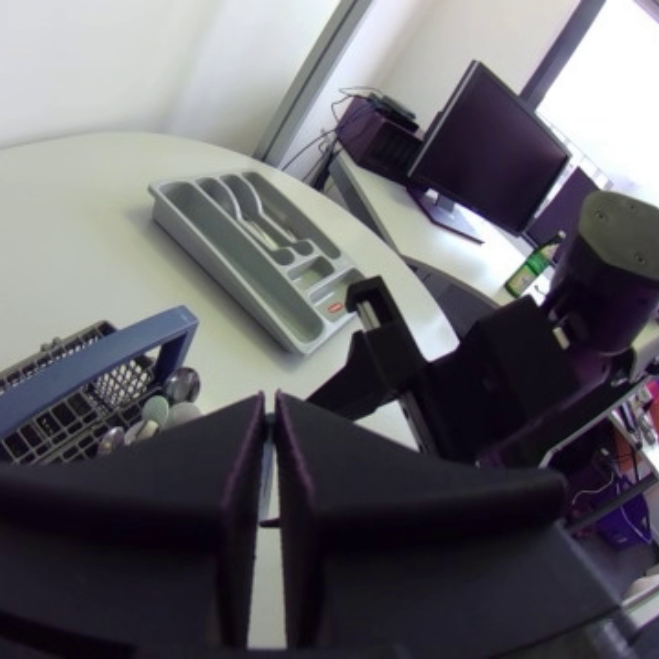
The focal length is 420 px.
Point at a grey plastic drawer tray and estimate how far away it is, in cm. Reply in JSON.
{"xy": [248, 248], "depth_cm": 65.2}
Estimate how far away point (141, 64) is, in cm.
76.5
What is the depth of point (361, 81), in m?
1.746
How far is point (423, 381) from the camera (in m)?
0.177
